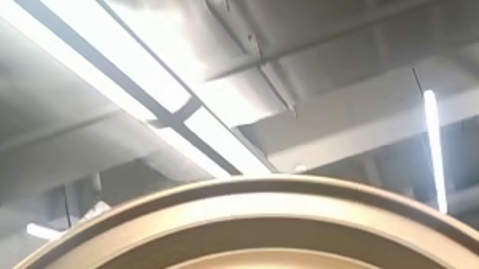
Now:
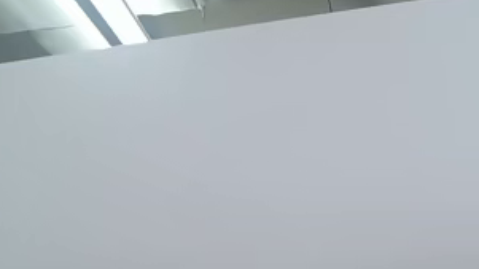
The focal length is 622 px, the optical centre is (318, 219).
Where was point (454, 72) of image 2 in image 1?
out of view
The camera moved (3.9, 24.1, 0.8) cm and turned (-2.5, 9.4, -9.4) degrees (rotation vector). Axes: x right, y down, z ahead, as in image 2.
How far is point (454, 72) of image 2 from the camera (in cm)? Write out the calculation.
Same point in image 1: out of view, so can't triangulate
Depth by eye ≈ 54.4 cm
